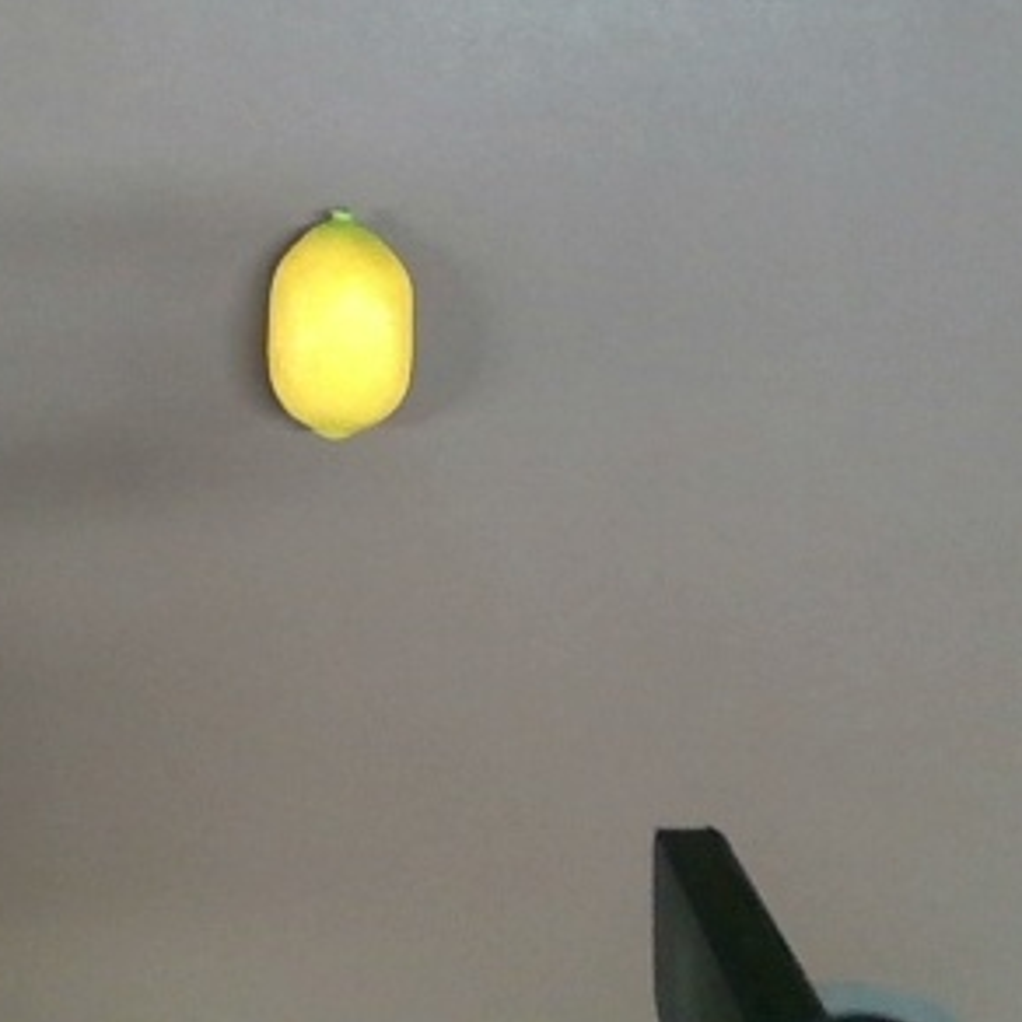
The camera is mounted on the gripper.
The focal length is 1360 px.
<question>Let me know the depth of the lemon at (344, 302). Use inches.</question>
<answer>approximately 20.8 inches</answer>
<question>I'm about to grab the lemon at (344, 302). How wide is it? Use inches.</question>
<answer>approximately 2.2 inches</answer>
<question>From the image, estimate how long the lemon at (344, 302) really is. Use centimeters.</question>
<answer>approximately 9.0 centimeters</answer>
